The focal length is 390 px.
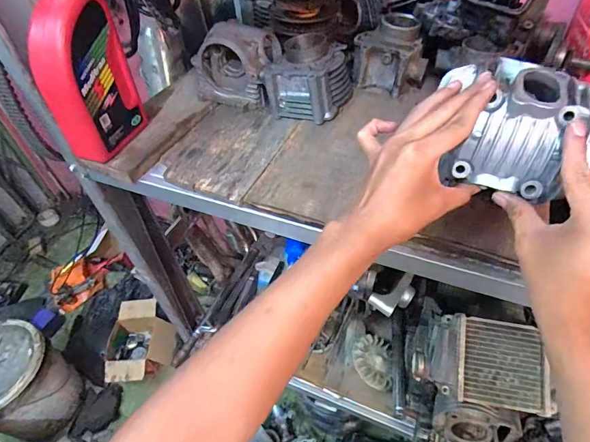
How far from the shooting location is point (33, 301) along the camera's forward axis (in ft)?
5.43

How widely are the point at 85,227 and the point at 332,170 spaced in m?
1.53

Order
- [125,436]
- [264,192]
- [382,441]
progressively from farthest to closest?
1. [382,441]
2. [264,192]
3. [125,436]

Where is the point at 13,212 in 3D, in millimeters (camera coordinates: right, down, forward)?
(-1322, -40, 1823)

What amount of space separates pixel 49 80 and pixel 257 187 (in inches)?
10.59

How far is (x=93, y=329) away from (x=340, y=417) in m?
1.02

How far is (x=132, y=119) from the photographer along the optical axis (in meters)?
0.55

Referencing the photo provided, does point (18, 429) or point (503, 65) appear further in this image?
point (18, 429)

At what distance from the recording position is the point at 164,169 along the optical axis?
0.53 meters

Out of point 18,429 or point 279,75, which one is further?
point 18,429

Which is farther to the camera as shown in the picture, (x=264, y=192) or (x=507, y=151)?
(x=264, y=192)

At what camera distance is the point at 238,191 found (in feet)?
1.62

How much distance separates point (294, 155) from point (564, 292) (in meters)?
0.35

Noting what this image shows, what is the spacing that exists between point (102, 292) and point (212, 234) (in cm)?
89.3

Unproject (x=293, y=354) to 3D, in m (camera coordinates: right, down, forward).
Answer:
(-0.001, 0.108, 0.314)

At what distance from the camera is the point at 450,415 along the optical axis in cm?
66.4

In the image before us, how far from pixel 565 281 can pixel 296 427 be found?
1121mm

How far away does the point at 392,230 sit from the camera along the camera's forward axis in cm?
32.9

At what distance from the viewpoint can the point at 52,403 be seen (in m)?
1.25

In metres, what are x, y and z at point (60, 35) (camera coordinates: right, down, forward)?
(-0.260, -0.205, 0.428)

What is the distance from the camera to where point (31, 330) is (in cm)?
119.0

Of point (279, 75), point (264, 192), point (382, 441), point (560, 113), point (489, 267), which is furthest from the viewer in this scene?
point (382, 441)

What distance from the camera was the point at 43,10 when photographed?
424 mm
